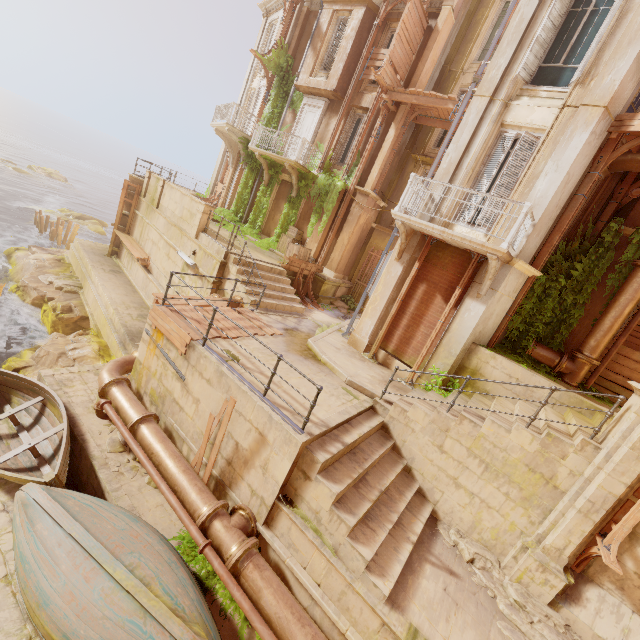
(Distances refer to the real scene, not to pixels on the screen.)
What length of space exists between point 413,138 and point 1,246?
29355 mm

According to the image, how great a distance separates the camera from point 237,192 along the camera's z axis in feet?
65.3

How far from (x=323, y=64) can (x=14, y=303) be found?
20.2m

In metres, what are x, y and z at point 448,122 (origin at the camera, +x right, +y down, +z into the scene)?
(5.81, -8.93, 14.46)

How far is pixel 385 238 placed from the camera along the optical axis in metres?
16.5

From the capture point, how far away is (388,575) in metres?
5.27

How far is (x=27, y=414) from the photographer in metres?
8.69

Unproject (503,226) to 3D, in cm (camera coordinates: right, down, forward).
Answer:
(504, -257, 880)

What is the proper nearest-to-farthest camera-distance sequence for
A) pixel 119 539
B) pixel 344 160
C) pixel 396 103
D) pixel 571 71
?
pixel 119 539, pixel 571 71, pixel 396 103, pixel 344 160

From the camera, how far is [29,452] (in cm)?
775

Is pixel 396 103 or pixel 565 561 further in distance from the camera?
pixel 396 103

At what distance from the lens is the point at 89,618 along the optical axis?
451 centimetres

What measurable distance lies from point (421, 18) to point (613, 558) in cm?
1858

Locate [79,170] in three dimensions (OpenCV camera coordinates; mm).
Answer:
(-55475, -34484, 73812)

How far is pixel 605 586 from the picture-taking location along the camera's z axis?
19.1 feet

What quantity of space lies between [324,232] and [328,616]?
14.7 meters

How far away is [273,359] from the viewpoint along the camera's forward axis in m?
8.14

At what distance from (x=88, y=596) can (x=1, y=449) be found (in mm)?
5304

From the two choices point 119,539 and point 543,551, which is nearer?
point 119,539

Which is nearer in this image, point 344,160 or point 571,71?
point 571,71

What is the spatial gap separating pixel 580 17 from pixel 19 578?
1684 centimetres

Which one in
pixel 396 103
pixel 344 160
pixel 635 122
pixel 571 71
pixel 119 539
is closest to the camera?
pixel 119 539

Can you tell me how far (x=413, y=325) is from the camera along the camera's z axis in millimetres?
10352
